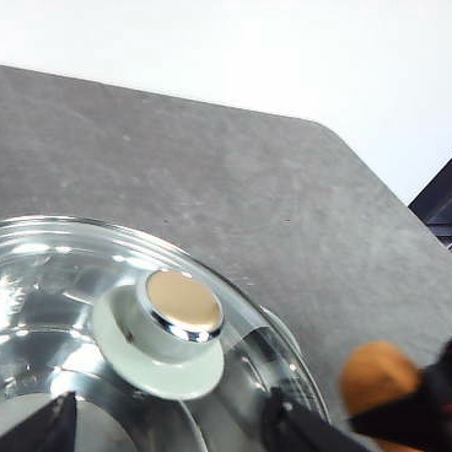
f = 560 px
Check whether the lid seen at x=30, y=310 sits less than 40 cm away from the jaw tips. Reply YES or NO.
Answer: YES
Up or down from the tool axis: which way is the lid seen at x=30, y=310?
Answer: down
